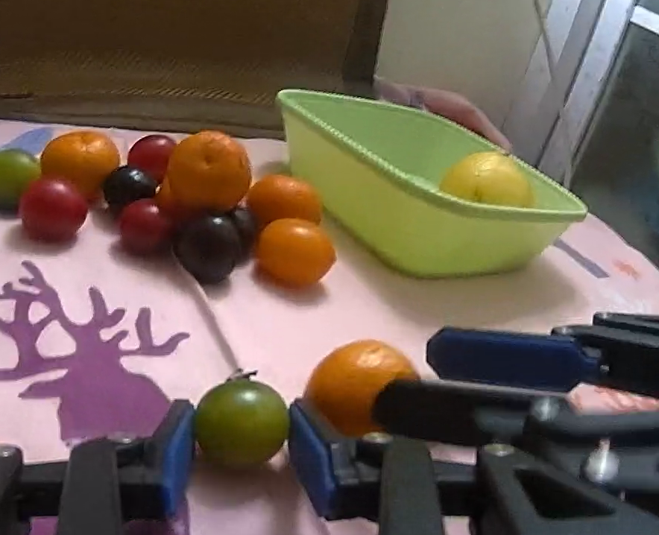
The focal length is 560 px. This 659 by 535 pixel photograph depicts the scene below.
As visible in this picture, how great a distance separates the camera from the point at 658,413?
0.105 m

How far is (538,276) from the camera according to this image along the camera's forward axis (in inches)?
14.14

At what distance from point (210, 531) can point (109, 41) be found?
397 millimetres

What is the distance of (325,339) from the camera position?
0.227m

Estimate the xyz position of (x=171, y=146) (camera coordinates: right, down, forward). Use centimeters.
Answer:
(-8.6, -6.8, 29.4)

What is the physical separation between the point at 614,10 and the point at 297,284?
61.7 centimetres

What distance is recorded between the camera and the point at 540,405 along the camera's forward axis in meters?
0.123

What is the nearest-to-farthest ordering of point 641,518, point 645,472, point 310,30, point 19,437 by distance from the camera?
point 641,518
point 645,472
point 19,437
point 310,30

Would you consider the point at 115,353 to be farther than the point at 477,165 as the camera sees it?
No

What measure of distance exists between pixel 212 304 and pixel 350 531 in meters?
0.105

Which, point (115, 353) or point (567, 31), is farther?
point (567, 31)

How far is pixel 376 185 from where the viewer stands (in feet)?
0.915

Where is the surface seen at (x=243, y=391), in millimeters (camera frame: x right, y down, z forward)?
(-23, 34, 147)

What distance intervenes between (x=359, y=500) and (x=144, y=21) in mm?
420

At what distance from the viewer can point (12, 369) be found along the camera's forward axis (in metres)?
0.158

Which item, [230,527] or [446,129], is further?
[446,129]

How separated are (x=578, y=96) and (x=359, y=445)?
0.683 metres

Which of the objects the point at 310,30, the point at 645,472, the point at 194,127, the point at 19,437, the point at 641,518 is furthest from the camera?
the point at 310,30

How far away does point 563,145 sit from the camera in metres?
0.685

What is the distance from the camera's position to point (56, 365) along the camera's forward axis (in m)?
0.167

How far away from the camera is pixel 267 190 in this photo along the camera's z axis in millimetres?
268

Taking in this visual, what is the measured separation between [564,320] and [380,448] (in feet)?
0.806

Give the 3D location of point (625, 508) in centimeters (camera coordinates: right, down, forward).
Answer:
(4.6, 3.5, 7.0)
